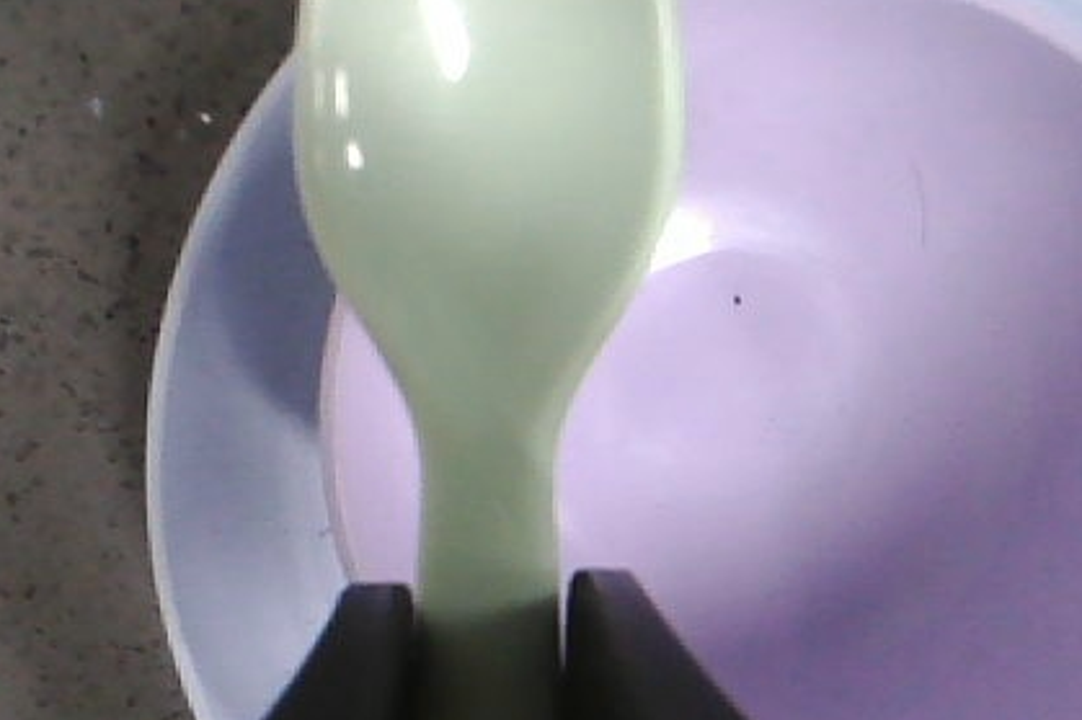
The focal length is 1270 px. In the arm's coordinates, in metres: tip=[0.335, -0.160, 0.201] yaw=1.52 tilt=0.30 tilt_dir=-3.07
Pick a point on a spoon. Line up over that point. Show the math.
Spoon: at (491, 86)
Going straight down, the gripper lands at: (492, 664)
Gap right in the image: about -0.001 m
Gap up in the image: about 0.053 m
Image right, in the arm's axes = (cos(yaw), sin(yaw)) = (cos(1.52), sin(1.52)) = (0.051, 0.999)
Image up, in the arm's axes = (-sin(yaw), cos(yaw)) = (-0.999, 0.051)
Move = gap right * image right + gap up * image up = -0.001 * (0.051, 0.999) + 0.053 * (-0.999, 0.051) = (-0.053, 0.002) m
Goal = tip + move = (0.335, -0.160) + (-0.053, 0.002) = (0.282, -0.158) m
Length of the move = sqrt((-0.053)^2 + 0.002^2) = 0.053 m
Lined up before moving (within 0.02 m)? 0.053 >= 0.02, so no
